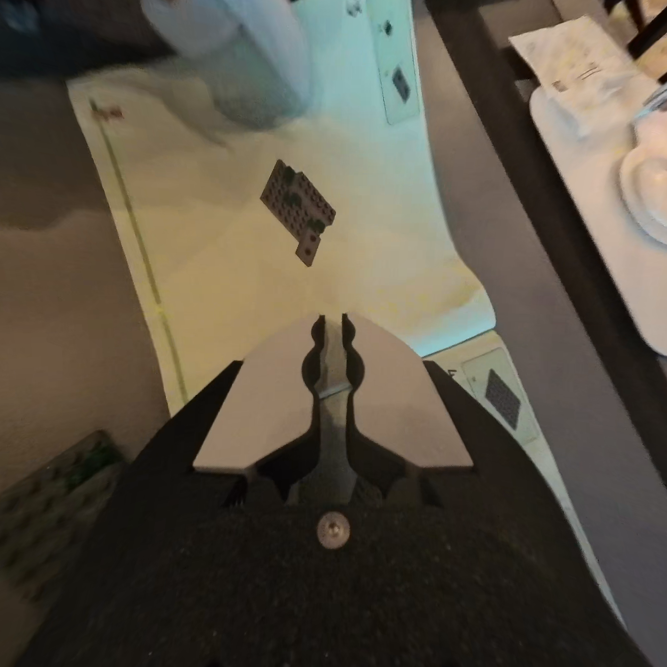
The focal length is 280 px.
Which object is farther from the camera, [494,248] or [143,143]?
[494,248]

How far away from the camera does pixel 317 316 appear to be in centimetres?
12.2

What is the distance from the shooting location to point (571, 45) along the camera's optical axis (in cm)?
23.3

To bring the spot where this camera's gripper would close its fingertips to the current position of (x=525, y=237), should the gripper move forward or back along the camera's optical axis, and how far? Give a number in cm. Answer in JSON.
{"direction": "forward", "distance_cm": 4.8}

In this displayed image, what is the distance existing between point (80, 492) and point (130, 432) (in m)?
0.027

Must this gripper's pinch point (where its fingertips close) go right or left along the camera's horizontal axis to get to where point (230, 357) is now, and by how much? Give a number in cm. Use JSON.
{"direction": "left", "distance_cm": 5.1}

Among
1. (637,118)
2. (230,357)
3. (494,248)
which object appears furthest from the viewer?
(637,118)

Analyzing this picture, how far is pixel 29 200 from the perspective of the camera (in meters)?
0.132

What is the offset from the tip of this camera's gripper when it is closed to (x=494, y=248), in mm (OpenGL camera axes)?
(107, 48, -41)

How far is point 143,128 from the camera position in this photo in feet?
0.493

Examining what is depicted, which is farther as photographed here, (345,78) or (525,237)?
(525,237)

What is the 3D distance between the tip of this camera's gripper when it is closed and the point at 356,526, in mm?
104

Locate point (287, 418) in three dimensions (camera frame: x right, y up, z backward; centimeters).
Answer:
(-1.2, -2.3, -7.5)

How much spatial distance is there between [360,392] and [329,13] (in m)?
0.186

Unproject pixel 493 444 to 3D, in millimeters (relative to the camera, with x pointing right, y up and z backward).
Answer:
(39, -27, -68)

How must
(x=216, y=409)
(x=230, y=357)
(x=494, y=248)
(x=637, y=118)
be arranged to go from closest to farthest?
(x=216, y=409)
(x=230, y=357)
(x=494, y=248)
(x=637, y=118)

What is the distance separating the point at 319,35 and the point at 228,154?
0.075 m

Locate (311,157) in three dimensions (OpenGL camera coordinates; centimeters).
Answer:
(-1.3, 10.5, -16.8)

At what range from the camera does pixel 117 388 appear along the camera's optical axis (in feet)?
0.410

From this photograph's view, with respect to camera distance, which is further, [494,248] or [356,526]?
[494,248]

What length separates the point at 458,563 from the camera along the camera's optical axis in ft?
0.149

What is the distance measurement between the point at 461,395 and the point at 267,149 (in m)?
0.167

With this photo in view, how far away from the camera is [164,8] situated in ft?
0.395

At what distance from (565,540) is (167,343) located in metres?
0.150

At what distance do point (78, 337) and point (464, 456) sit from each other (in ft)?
0.523

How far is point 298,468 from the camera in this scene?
7.2 centimetres

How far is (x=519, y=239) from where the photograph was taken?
0.627 feet
